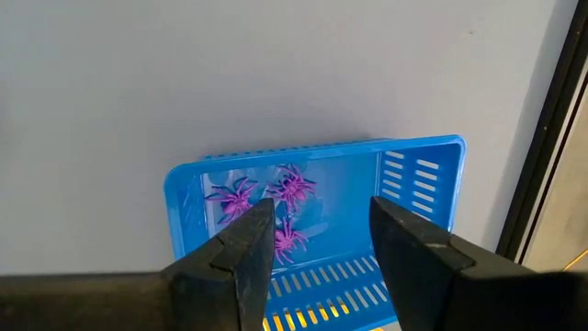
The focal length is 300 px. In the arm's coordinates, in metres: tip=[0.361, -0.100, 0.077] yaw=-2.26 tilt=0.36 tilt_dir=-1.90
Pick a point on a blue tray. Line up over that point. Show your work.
Blue tray: pixel (423, 179)
Spot straight below the gripper: (265, 166)
Gap right in the image ~ 0.091 m
Gap up in the image ~ -0.008 m
Image right, in the arm's axes = (cos(yaw), sin(yaw)) = (cos(-2.26), sin(-2.26)) = (-0.636, -0.772)
Image up, in the arm's axes = (-sin(yaw), cos(yaw)) = (0.772, -0.636)
Move = gap right * image right + gap up * image up = 0.091 * (-0.636, -0.772) + (-0.008) * (0.772, -0.636) = (-0.064, -0.065) m
Goal = tip + move = (0.361, -0.100) + (-0.064, -0.065) = (0.297, -0.165) m
Length of the move = sqrt((-0.064)**2 + (-0.065)**2) = 0.091 m
Lined up already (within 0.02 m)? 0.091 >= 0.02, so no
